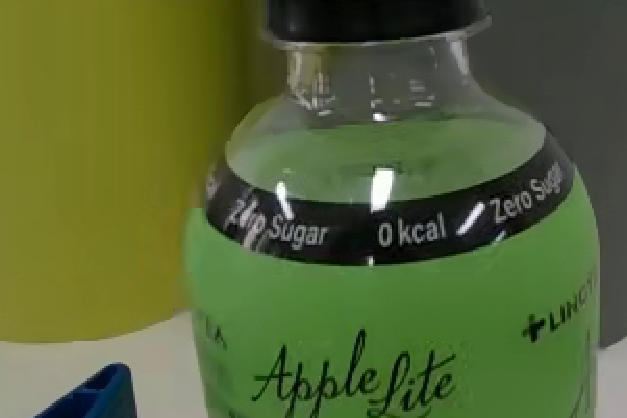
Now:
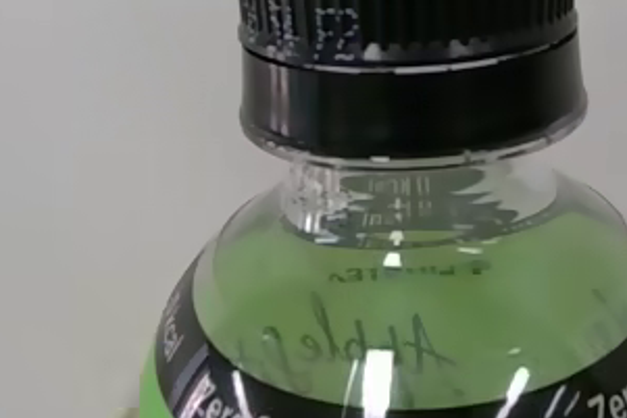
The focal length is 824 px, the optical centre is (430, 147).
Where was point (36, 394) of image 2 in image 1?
out of view
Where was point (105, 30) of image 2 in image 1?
out of view
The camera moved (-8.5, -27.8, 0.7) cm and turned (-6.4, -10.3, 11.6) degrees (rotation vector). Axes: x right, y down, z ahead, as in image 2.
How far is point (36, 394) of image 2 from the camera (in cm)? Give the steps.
Match in image 1: out of view, so can't triangulate
Depth ≈ 56.5 cm
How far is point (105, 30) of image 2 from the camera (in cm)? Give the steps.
Match in image 1: out of view, so can't triangulate
Depth ≈ 39.7 cm
